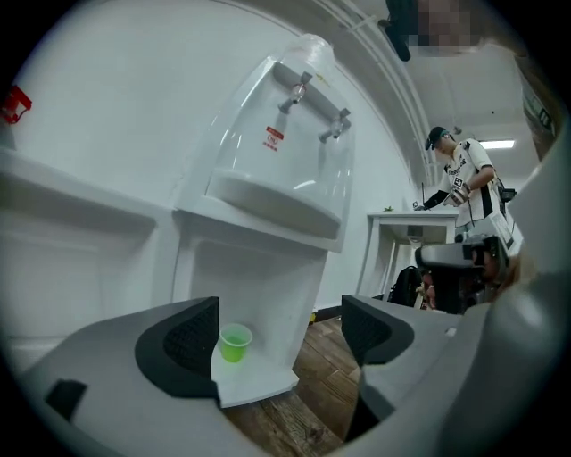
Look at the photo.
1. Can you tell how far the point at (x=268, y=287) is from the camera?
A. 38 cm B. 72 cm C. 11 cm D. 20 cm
A
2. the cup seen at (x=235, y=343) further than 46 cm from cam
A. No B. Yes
A
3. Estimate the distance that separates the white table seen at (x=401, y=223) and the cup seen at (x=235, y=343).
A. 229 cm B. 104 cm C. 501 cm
B
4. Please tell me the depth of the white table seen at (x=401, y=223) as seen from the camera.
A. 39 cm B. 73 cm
B
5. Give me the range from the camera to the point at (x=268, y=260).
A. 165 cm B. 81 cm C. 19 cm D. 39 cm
D
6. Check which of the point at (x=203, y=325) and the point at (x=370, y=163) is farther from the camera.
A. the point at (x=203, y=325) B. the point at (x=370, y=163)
B
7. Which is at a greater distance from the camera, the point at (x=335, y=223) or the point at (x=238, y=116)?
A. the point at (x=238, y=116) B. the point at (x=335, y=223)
B
